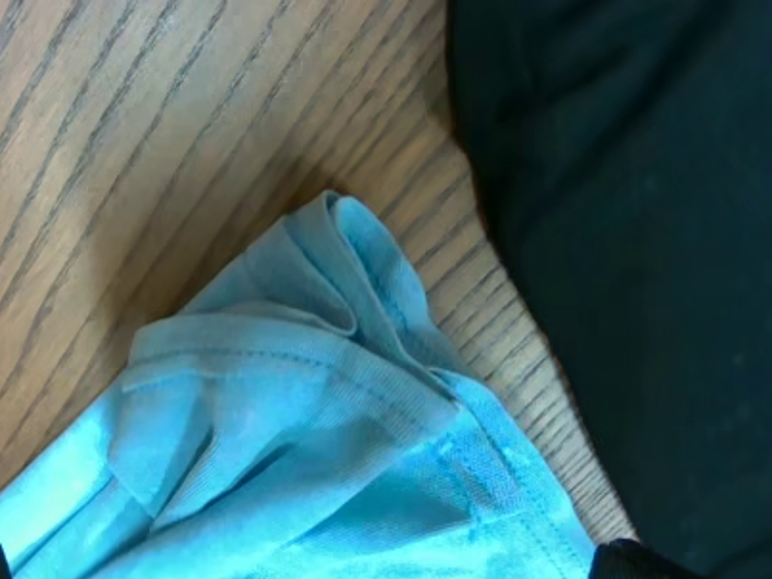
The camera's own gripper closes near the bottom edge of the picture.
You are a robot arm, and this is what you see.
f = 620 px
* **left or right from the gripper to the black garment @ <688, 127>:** Right.
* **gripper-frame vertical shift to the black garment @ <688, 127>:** Up by 5.6 cm.
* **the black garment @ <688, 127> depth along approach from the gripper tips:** 9.8 cm.
